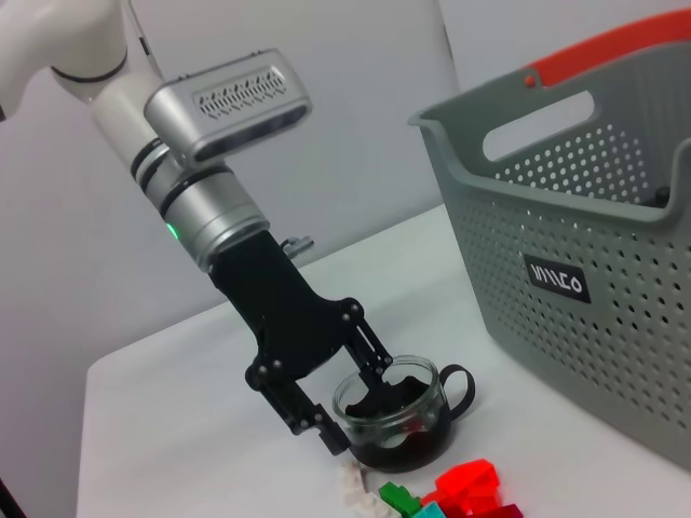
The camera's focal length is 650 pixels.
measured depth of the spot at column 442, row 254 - 30.2 inches
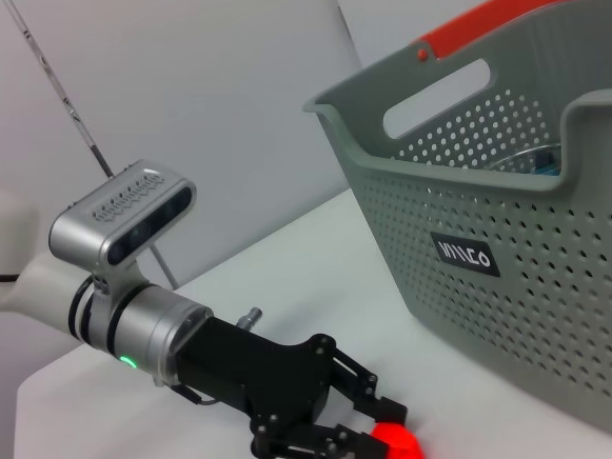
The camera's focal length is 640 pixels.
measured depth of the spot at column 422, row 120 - 35.0 inches
